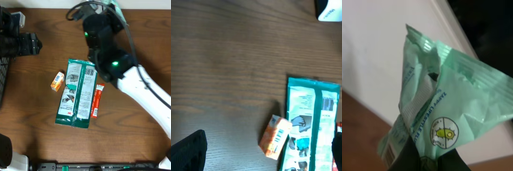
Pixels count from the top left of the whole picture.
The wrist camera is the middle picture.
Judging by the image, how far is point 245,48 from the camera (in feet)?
1.079

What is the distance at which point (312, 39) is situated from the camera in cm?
36.6

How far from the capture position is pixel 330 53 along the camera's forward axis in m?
0.374

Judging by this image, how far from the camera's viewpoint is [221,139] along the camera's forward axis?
307 mm

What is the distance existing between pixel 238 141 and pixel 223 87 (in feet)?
0.371

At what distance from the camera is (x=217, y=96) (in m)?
0.310

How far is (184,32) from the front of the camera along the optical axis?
1.004 ft

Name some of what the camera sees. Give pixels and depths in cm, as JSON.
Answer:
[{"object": "brown wooden counter", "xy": [214, 61], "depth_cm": 31.4}]

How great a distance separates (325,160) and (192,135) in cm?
34.9

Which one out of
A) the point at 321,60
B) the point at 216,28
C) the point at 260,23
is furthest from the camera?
the point at 321,60

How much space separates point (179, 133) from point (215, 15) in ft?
0.775

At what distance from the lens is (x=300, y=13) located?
36.4 cm

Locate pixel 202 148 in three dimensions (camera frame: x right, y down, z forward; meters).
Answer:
(-0.031, 0.037, 0.093)

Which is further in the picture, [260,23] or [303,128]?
[260,23]

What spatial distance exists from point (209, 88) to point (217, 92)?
0.67 inches

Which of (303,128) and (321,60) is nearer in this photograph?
(303,128)

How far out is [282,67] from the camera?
344 mm

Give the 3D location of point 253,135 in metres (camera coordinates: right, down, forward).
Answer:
(-0.005, 0.102, 0.320)
